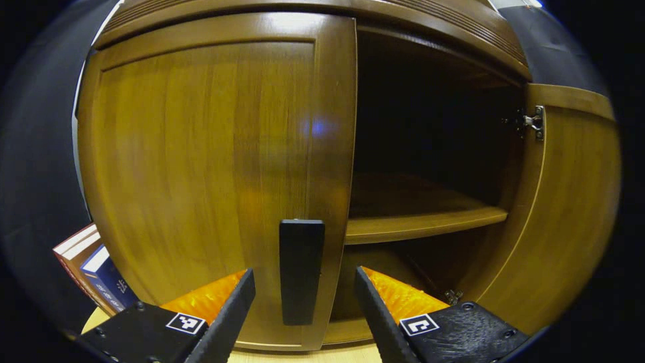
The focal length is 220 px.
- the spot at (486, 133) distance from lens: 26.3 cm
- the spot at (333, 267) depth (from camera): 18.6 cm
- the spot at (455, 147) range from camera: 34.8 cm
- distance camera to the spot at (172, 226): 15.5 cm
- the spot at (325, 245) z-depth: 17.8 cm
